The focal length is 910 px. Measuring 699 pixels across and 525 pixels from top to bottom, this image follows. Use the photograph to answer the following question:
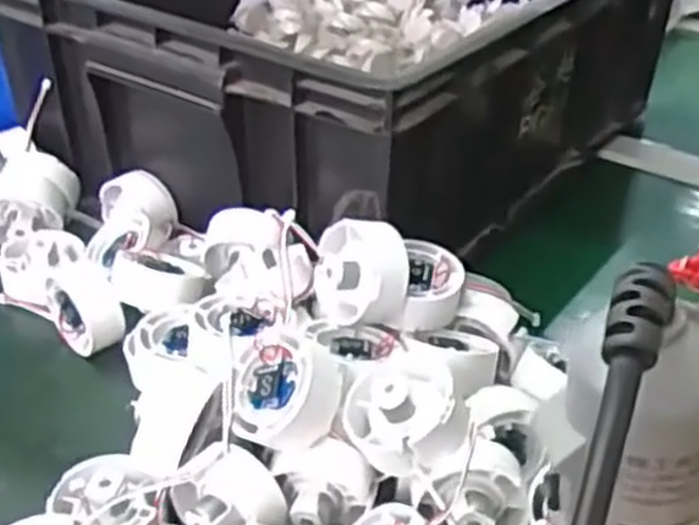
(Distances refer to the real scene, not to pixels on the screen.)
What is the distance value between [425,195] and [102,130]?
0.239 meters

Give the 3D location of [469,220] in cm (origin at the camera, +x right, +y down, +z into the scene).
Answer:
(8.3, -2.8, 62.6)

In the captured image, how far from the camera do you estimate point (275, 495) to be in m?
0.413

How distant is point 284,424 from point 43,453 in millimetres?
167

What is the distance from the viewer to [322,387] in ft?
1.359

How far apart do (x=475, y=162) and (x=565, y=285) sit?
0.266 m

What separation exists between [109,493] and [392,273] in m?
0.175

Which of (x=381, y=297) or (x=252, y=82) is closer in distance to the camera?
(x=381, y=297)

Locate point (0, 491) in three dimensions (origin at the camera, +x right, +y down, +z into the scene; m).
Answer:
(-0.176, 0.115, 0.457)

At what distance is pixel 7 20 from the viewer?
64.3cm

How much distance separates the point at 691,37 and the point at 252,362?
0.806m

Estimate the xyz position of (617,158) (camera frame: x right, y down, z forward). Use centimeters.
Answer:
(23.5, -9.1, 80.0)

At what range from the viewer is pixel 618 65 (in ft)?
2.582

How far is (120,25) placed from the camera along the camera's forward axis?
0.583 m

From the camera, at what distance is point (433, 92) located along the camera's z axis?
510 millimetres

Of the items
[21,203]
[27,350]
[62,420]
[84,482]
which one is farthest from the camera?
[21,203]

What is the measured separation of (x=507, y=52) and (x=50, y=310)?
32.9 centimetres

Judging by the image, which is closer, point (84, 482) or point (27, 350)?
point (84, 482)

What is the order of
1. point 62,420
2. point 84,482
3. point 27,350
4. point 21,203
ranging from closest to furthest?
1. point 84,482
2. point 62,420
3. point 27,350
4. point 21,203

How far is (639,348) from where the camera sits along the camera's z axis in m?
0.147

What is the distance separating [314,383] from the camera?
1.349ft

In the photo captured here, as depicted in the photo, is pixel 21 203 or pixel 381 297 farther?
pixel 21 203

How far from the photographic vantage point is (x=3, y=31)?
655mm
